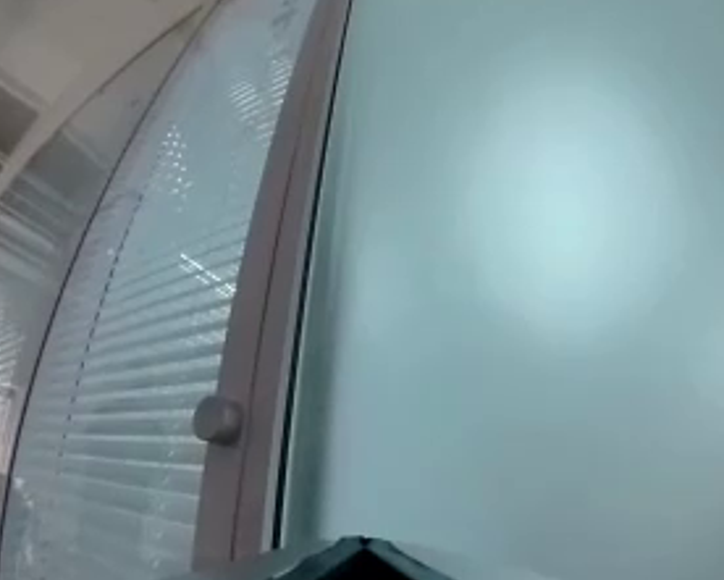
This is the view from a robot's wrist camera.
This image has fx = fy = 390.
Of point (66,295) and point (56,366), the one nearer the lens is point (56,366).
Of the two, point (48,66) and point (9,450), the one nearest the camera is point (9,450).
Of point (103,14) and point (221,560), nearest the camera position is point (221,560).
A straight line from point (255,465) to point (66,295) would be 46.8 centimeters long.
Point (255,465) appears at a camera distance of 23.3 centimeters.
